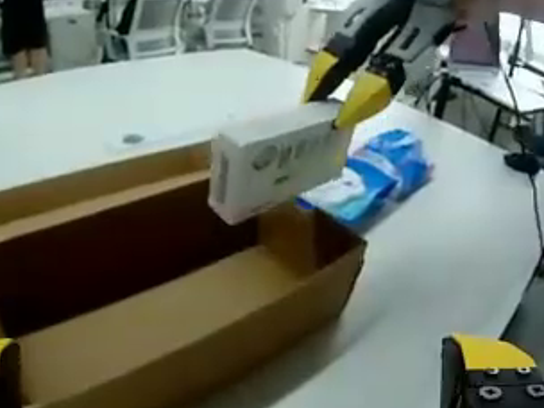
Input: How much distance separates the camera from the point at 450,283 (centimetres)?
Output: roughly 39.7 centimetres
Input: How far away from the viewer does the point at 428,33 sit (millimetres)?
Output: roughly 244 millimetres
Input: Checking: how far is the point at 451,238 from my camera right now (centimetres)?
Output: roughly 47.1 centimetres
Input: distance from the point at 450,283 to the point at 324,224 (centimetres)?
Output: roughly 18.7 centimetres
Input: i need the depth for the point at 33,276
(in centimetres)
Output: roughly 27.1 centimetres
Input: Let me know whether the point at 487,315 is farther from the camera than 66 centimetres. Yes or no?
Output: no
